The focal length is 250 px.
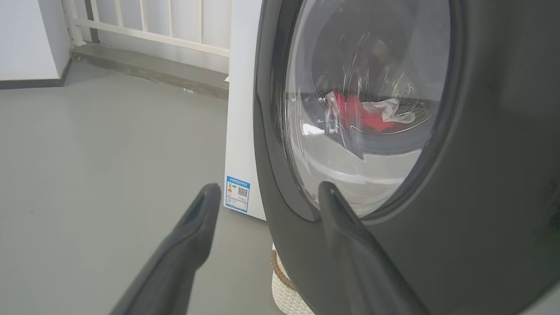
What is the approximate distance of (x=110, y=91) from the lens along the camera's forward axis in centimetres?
107.1

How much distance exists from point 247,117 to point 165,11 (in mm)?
977

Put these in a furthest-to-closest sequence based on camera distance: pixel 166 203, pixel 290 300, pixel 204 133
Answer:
pixel 204 133 → pixel 166 203 → pixel 290 300

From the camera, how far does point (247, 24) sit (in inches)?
17.59

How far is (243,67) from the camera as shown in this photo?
0.48 meters

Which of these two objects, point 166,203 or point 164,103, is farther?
point 164,103

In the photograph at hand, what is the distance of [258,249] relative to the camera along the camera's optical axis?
61.4 centimetres

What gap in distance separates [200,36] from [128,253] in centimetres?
101.6

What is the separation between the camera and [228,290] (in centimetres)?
51.3

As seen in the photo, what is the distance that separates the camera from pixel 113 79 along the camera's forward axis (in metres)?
1.17

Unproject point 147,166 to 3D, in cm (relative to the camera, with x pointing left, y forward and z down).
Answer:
(40.5, 74.6, 2.9)

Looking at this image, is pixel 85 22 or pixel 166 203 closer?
pixel 166 203

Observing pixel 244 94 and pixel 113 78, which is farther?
pixel 113 78

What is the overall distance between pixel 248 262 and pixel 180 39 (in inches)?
43.49

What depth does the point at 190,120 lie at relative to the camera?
100.7cm

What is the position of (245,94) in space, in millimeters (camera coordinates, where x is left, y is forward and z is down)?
(70, 509, -127)

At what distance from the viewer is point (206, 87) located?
3.884 ft

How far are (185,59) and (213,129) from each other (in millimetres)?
539

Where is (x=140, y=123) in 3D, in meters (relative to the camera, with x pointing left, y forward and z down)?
(0.520, 0.916, -0.126)

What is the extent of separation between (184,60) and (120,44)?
376mm

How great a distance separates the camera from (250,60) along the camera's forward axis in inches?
18.56

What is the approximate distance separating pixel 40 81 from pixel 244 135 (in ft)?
3.46

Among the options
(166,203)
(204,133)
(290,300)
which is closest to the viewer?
(290,300)
